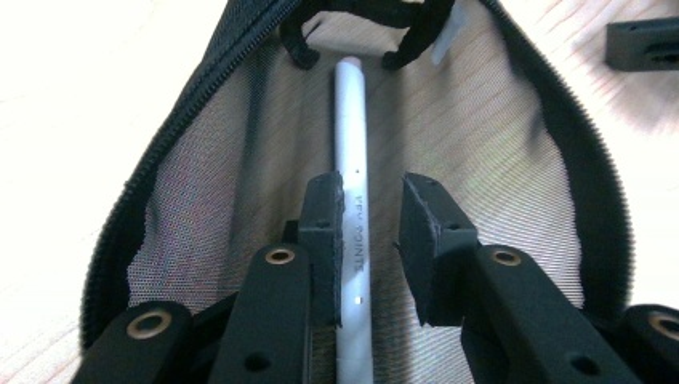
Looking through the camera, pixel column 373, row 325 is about 5.2 inches away.
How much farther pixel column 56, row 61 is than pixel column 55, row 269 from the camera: 0.8 inches.
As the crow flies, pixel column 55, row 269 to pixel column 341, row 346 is 4.2 inches.
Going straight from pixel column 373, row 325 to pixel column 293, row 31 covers 4.8 inches.
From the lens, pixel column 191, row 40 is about 6.1 inches away.
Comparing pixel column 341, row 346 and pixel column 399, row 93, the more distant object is pixel column 399, row 93.
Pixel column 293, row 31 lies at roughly 5.7 inches from the camera.
